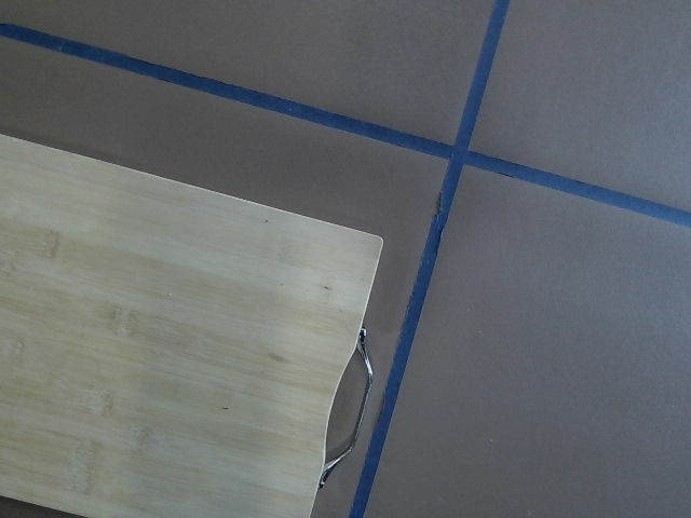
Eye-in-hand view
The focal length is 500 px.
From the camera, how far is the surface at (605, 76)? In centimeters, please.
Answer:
36.1 centimetres.
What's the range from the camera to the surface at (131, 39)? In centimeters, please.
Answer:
35.1 centimetres.
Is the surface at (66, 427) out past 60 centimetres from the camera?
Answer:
No.
